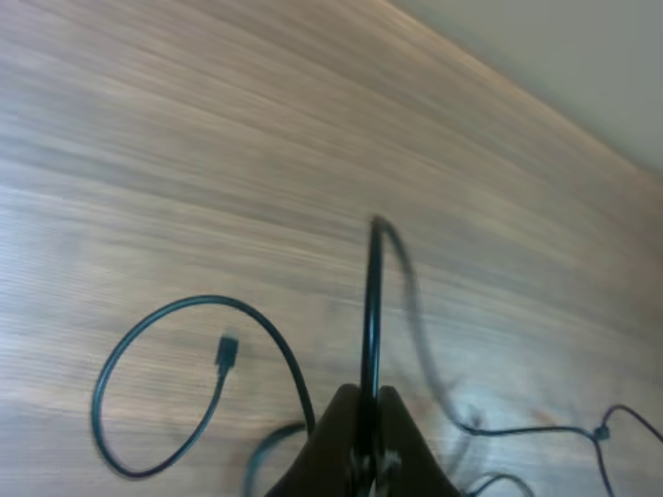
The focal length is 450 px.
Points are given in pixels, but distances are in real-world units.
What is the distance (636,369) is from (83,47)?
610 mm

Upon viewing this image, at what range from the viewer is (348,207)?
0.355 meters

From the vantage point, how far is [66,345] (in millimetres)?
262

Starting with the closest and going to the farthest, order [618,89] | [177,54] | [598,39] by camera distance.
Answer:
[177,54], [598,39], [618,89]

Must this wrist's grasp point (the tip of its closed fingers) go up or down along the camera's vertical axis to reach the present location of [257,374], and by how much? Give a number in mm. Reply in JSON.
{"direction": "down", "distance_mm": 50}

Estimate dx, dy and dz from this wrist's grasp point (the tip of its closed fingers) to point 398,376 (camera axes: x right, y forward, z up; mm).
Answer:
(46, 257, -67)

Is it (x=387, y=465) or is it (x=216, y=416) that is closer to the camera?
(x=387, y=465)

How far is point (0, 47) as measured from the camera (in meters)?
0.272

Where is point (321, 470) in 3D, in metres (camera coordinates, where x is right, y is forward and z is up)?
(-0.001, 0.060, -0.030)

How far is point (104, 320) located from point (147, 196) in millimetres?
79

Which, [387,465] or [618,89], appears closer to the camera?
[387,465]

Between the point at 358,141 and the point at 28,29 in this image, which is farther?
the point at 358,141

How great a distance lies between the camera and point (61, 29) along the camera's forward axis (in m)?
0.286

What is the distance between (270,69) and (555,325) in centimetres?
36.4

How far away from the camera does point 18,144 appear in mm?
268

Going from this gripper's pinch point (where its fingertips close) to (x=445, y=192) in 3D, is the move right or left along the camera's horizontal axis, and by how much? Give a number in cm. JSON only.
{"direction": "right", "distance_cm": 9.7}

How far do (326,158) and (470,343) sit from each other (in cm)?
20.3

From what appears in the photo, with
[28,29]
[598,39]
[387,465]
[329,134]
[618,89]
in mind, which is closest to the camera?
[387,465]

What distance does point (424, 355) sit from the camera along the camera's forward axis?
0.365 m

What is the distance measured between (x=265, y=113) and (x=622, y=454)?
19.83 inches

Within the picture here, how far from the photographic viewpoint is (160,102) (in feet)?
1.000

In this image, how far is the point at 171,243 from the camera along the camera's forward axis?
294mm

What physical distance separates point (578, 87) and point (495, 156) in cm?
14.7

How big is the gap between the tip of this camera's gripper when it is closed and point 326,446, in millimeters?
30

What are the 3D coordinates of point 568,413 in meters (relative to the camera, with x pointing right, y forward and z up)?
(0.239, 0.430, -0.167)

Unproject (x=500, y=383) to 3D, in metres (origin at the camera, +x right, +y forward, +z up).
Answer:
(0.155, 0.396, -0.123)

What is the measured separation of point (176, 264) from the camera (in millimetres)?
293
